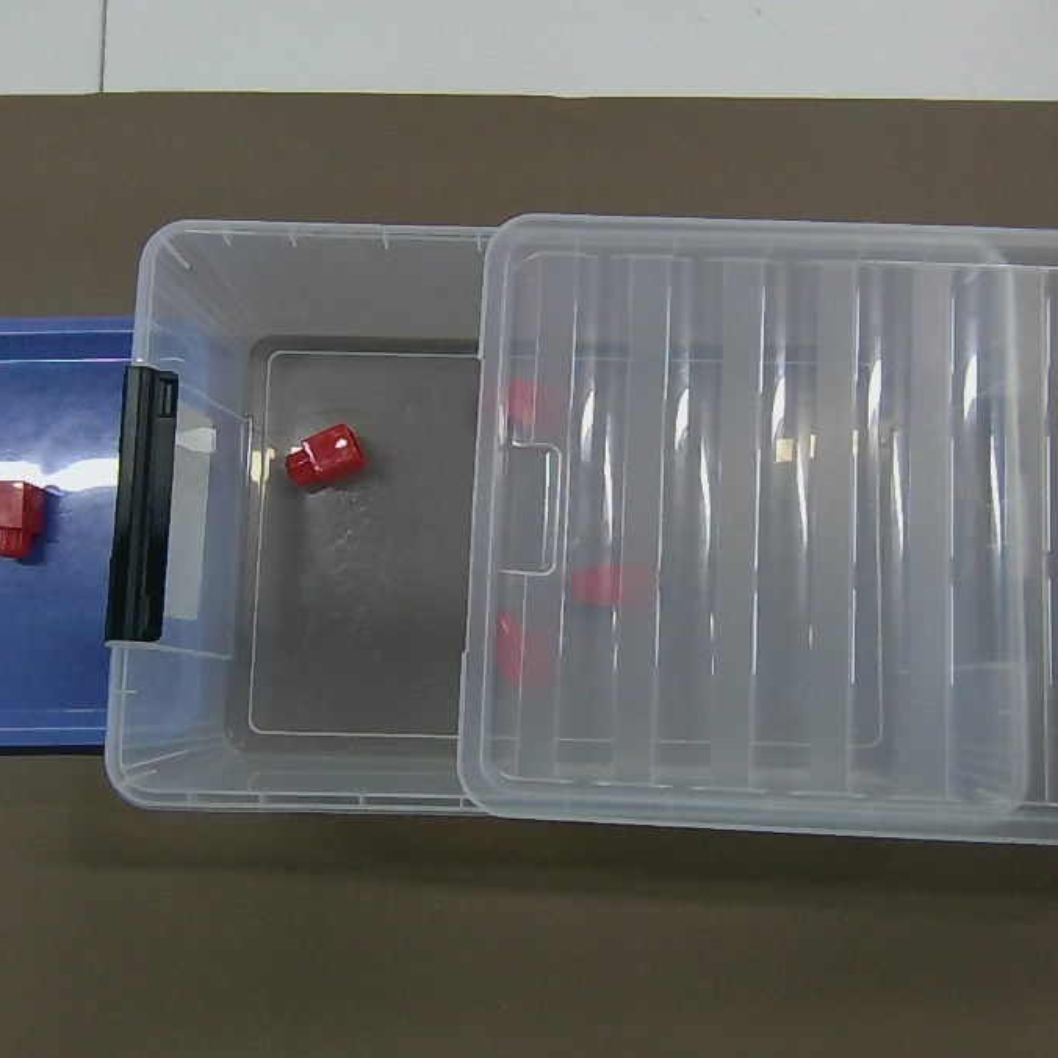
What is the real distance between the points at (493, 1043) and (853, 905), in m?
0.29
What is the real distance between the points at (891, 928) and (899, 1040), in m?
0.08
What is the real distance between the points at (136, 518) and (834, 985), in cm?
61.0
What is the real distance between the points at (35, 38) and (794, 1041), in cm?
102.5
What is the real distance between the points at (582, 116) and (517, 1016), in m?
0.72
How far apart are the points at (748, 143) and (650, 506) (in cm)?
38.8
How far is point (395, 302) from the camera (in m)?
0.88
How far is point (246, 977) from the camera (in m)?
0.82
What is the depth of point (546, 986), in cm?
81.8
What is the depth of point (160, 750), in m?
0.82
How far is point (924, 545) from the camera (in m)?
0.68
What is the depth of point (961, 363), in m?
0.69
